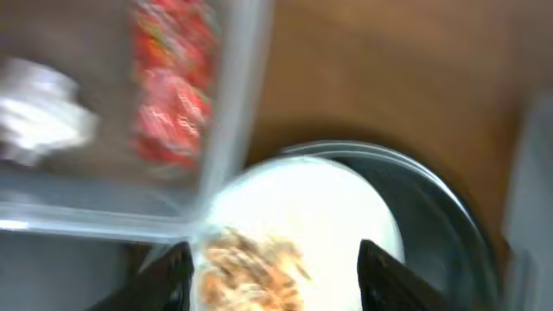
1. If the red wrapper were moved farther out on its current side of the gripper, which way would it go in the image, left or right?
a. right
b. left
b. left
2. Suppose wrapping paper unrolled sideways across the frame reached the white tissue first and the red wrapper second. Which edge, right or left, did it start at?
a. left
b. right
a. left
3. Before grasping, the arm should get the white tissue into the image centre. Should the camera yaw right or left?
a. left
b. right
a. left
